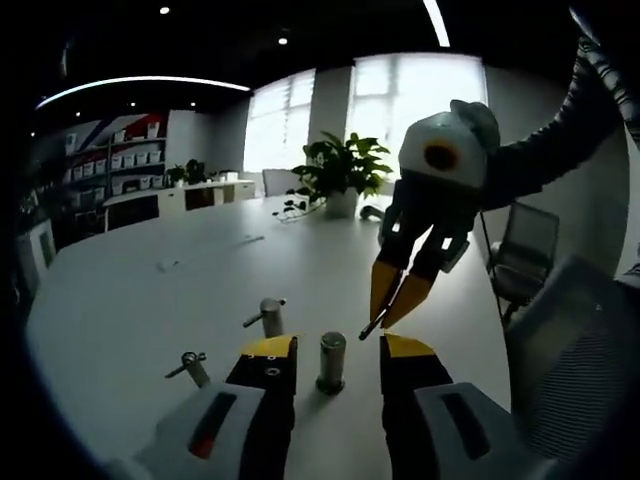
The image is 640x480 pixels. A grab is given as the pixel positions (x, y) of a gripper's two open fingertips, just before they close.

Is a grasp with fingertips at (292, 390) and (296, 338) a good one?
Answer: No

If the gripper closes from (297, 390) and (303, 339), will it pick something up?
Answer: No

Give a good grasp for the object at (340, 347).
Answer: [[299, 365], [360, 359]]

